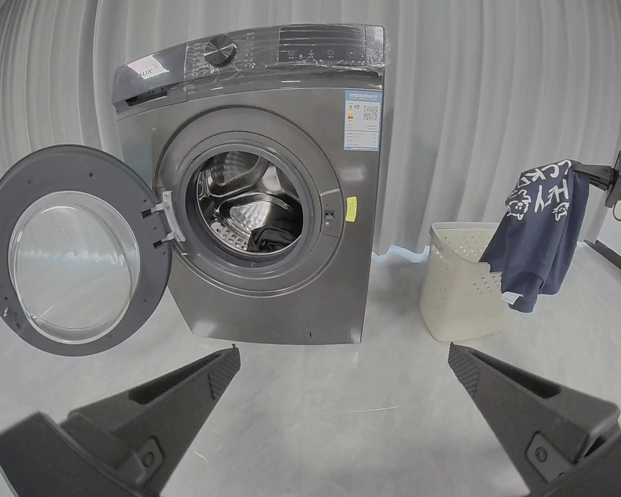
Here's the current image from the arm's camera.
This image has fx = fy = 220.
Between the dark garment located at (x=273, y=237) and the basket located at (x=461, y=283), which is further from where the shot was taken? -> The dark garment is deeper.
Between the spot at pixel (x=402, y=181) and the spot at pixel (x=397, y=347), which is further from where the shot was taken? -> The spot at pixel (x=402, y=181) is deeper.
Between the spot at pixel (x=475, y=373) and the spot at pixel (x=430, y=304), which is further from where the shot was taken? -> The spot at pixel (x=430, y=304) is deeper.
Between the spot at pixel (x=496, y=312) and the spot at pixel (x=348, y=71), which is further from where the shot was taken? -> The spot at pixel (x=496, y=312) is deeper.
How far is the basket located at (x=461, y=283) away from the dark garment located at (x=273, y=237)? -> Looks like 0.548 m.
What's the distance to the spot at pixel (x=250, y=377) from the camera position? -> Around 0.621 m.
